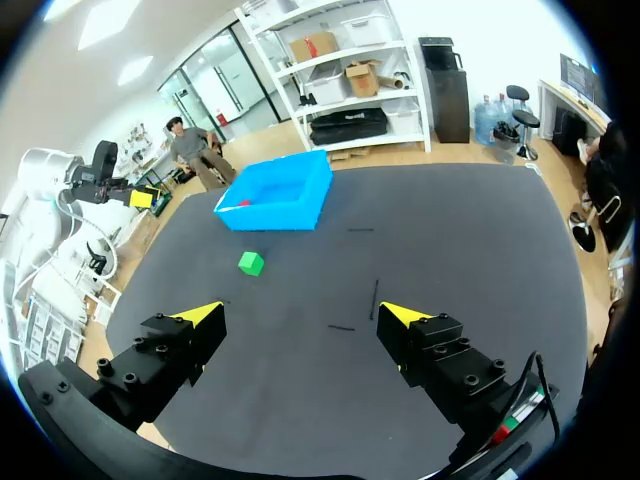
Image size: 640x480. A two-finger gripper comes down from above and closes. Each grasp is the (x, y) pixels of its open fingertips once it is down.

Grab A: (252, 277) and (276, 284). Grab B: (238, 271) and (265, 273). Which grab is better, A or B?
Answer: B

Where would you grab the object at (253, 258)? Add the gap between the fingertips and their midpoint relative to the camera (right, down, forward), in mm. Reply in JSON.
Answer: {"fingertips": [[244, 280], [259, 252]], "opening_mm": 60, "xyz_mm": [-102, 60, 373]}

